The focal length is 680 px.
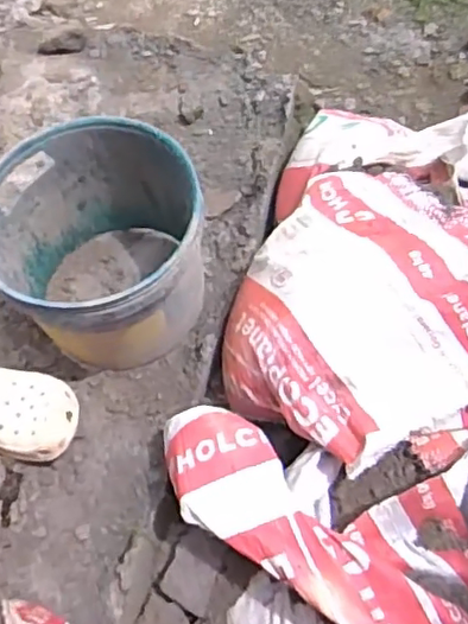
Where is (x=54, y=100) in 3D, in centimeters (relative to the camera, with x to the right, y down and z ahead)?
(-38.1, -44.8, 138.0)

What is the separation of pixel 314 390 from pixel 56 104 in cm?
88.2

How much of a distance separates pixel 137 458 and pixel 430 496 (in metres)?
0.430

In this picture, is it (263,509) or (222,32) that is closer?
(263,509)

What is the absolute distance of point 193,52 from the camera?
1420mm

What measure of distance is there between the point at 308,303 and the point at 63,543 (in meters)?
0.482

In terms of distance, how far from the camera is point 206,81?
140.4 centimetres

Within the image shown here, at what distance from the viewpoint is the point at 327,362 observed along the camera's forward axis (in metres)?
0.857

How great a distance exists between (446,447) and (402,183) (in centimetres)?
36.0

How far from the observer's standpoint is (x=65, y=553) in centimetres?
97.0

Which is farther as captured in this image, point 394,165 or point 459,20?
point 459,20

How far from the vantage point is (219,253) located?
1186 millimetres

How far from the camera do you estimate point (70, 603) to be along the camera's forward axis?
3.072 ft

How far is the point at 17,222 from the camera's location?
1.023 m

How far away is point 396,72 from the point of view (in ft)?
4.960

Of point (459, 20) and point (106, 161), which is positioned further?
point (459, 20)

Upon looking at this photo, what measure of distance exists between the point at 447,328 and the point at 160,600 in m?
0.513

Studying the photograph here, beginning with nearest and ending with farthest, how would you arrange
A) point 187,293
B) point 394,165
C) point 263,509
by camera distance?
point 263,509
point 187,293
point 394,165

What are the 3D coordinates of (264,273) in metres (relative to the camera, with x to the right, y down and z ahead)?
(0.042, -0.056, 0.969)

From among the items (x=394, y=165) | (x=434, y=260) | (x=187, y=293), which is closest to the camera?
(x=434, y=260)

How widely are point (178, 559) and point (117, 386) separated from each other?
0.280 metres

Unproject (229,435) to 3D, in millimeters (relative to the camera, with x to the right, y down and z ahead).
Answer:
(-6, 151, 856)

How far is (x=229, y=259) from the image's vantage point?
3.846ft
